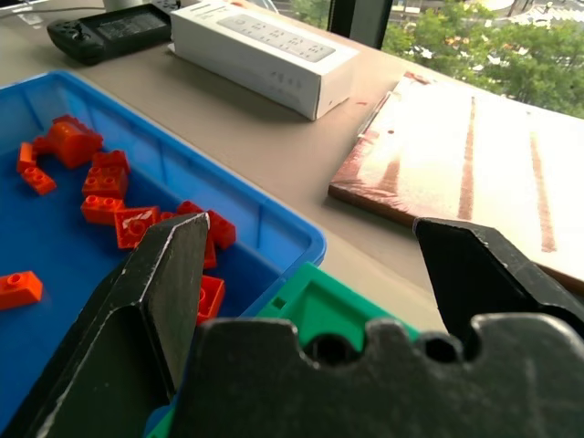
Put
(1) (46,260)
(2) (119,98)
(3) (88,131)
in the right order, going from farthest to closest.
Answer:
(2) (119,98)
(3) (88,131)
(1) (46,260)

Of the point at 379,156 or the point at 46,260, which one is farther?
the point at 379,156

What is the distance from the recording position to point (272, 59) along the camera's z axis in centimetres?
41.2

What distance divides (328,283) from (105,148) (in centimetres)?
27.2

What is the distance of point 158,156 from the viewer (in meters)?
0.30

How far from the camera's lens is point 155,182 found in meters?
0.32

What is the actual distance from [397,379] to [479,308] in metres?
0.04

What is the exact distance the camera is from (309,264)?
20.9 centimetres

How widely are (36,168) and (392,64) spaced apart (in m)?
0.48

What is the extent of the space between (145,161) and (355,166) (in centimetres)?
19.2

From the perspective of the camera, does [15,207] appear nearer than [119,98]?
Yes

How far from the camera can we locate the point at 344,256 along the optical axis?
283 millimetres

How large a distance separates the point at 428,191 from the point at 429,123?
124 mm

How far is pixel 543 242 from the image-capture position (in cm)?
29.3

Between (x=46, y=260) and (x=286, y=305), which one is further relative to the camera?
(x=46, y=260)

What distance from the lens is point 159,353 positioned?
64mm

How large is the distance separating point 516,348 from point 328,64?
0.40m

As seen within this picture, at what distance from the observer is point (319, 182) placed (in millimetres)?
346

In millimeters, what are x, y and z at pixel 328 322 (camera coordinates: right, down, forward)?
(24, 60, 206)

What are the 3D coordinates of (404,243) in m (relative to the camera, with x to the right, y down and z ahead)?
(0.097, 0.020, 0.300)

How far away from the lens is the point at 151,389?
0.07 meters

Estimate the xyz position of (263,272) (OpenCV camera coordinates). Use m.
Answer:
(-0.018, 0.040, 0.269)

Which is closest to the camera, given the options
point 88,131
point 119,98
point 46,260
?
point 46,260
